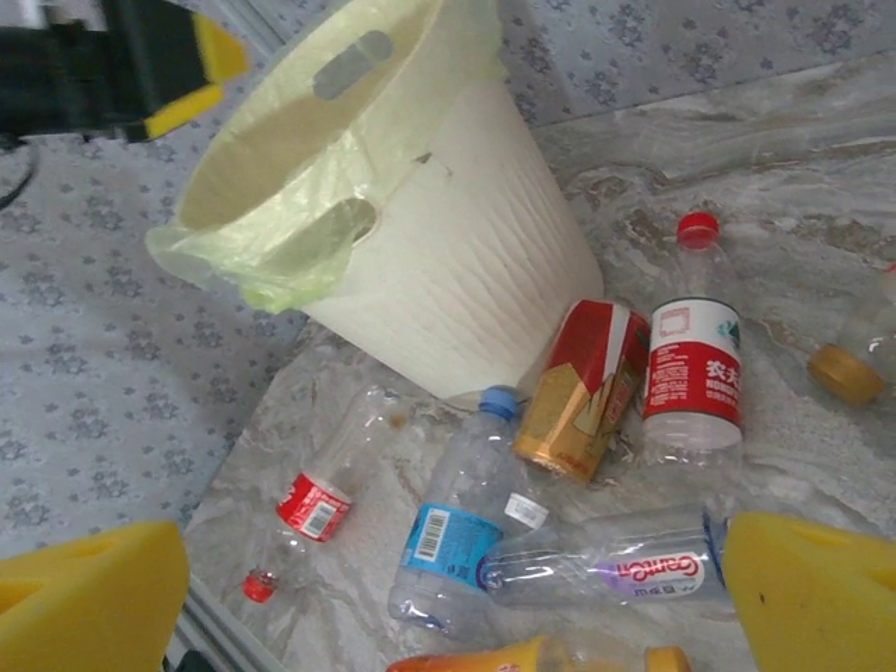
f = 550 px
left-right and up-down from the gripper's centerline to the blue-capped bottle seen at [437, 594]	0.9 centimetres to the left, then 25.6 centimetres down
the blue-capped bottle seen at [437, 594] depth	38.3 centimetres
